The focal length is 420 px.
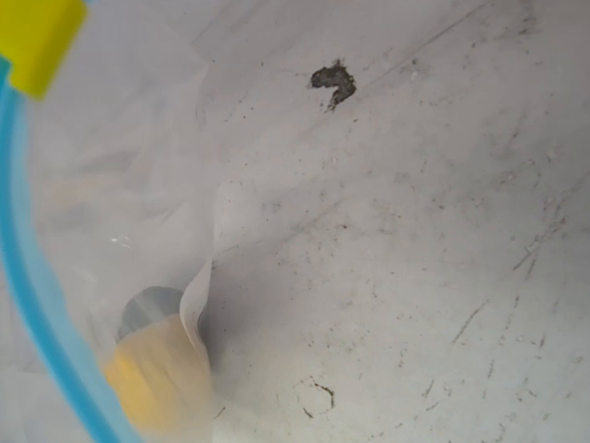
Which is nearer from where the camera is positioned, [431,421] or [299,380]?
[431,421]

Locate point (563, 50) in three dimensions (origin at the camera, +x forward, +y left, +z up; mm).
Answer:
(208, -104, 63)

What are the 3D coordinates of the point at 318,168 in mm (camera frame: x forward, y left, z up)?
(259, -11, 28)

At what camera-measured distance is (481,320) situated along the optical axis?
0.665 ft

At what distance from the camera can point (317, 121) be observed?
265 millimetres

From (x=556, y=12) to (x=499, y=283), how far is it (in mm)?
107

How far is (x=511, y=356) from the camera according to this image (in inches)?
7.66

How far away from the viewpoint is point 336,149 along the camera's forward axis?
255 mm

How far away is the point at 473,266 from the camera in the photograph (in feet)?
0.68

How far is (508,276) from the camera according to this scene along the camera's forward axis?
0.660 feet

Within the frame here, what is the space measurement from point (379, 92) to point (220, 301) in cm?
15.2

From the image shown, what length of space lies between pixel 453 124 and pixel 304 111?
8.5 centimetres

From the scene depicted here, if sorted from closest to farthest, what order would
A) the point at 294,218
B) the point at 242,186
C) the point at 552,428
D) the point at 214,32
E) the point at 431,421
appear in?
the point at 552,428 < the point at 431,421 < the point at 294,218 < the point at 242,186 < the point at 214,32

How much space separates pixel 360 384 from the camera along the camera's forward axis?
223 mm

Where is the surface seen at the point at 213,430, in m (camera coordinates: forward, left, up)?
(0.265, 0.054, -0.132)

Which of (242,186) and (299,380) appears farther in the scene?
(242,186)

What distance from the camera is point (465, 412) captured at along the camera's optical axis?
199 millimetres

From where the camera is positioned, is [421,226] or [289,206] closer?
[421,226]

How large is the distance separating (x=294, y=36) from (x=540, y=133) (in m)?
0.15

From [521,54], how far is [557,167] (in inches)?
1.97

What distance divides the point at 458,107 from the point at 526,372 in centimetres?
11.3

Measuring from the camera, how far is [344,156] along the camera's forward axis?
251mm

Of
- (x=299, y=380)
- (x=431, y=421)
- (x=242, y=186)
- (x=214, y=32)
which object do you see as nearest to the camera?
(x=431, y=421)
